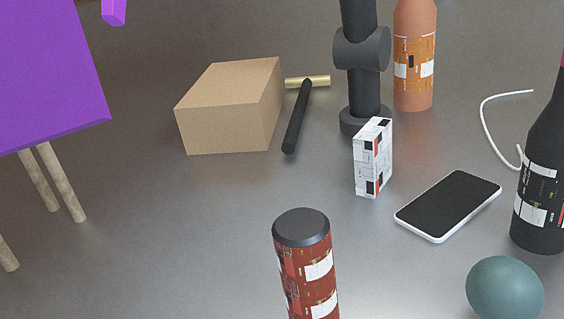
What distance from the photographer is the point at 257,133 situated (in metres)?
0.74

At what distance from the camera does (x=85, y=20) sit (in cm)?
242.3

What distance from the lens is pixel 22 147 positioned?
217 millimetres

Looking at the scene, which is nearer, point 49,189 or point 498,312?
point 498,312

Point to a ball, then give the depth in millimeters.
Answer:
(504, 289), 364 millimeters

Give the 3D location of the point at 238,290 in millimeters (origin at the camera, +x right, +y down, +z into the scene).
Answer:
(-52, 155, 483)

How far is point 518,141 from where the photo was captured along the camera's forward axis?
2.194 feet

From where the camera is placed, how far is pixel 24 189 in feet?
2.51

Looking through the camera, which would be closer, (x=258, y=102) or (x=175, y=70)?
(x=258, y=102)

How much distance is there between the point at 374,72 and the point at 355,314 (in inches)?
16.55

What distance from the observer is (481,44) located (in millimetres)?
1086

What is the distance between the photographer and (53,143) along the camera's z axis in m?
0.93

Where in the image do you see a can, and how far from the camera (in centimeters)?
[306,264], 35.5 centimeters

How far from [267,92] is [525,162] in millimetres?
470

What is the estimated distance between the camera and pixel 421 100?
0.80m

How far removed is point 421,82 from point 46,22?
69.1 cm

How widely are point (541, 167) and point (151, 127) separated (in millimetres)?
765

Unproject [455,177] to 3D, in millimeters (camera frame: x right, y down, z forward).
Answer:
(254, 27, 596)

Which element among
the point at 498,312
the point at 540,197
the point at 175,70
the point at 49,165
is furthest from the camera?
the point at 175,70

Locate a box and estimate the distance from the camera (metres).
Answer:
(372, 157), 0.555 metres

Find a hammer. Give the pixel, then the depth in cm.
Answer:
[300, 106], 85.0 cm
